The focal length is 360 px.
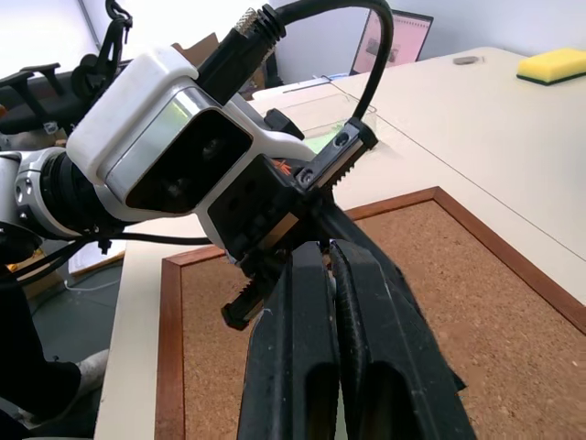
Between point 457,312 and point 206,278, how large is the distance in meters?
0.203

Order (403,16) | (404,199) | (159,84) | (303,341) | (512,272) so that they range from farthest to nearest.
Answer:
(403,16) → (404,199) → (512,272) → (159,84) → (303,341)

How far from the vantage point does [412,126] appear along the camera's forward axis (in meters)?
0.533

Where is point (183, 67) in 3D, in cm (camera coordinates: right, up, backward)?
(-3.1, 4.5, -10.5)

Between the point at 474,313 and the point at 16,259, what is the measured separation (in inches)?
13.08

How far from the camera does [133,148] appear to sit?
10.4 centimetres

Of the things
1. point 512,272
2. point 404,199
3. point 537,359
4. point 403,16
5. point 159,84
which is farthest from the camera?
point 403,16

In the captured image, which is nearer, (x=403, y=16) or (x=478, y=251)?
(x=478, y=251)

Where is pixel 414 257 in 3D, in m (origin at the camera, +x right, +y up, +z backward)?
(0.107, -0.032, -0.304)

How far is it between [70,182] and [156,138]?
158mm

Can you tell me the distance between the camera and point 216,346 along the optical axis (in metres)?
0.258

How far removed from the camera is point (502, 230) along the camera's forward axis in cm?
33.0

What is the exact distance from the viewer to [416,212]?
0.352 meters

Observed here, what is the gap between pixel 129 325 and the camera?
0.290 m

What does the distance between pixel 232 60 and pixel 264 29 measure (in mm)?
14

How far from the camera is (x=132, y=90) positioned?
0.103m

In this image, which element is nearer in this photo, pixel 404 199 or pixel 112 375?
pixel 112 375

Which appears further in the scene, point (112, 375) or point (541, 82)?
point (541, 82)

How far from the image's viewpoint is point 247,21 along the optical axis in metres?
0.109

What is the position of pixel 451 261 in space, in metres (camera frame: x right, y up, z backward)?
(0.134, -0.035, -0.293)

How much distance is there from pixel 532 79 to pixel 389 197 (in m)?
0.423

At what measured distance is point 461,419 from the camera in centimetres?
5.2

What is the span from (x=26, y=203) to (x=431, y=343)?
0.862 feet
